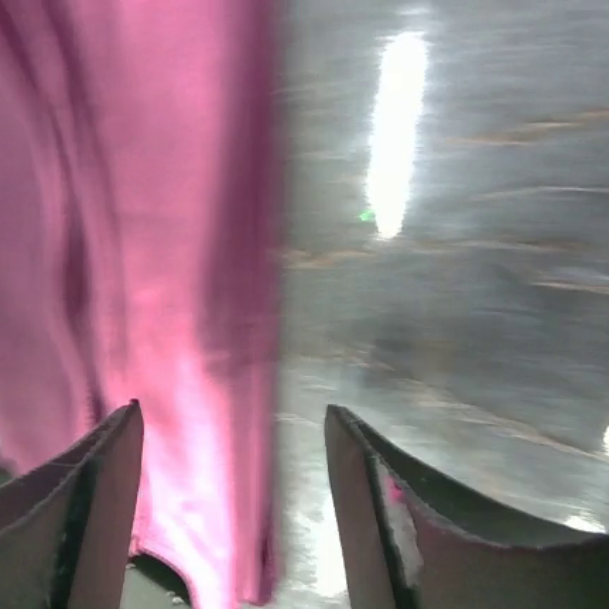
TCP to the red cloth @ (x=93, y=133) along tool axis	8.3cm
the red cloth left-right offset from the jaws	left 4.4cm
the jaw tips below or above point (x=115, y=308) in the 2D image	below
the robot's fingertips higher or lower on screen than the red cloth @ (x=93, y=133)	lower
